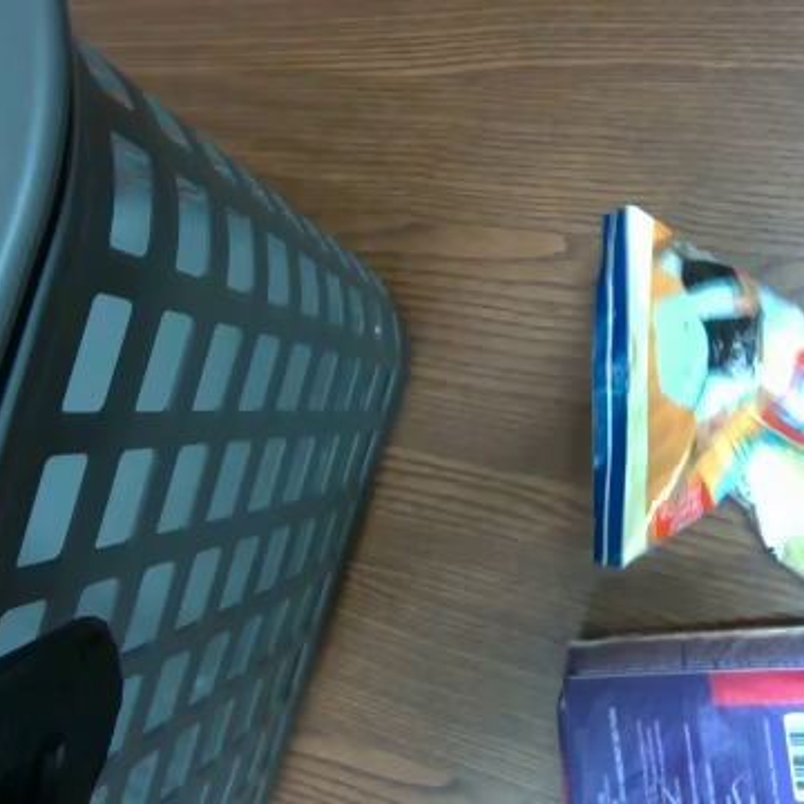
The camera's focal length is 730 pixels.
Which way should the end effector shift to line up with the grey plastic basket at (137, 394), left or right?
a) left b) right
a

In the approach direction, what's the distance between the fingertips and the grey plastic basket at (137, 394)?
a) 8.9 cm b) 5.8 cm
a

